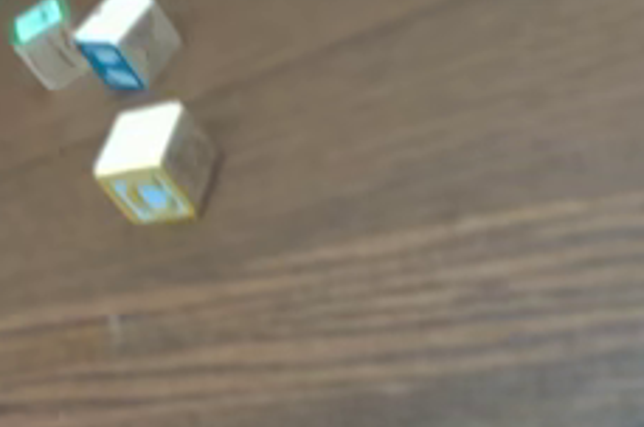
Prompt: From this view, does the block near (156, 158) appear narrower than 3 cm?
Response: No.

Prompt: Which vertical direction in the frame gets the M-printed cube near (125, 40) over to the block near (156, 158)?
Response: Down.

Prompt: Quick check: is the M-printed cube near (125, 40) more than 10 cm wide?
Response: No.

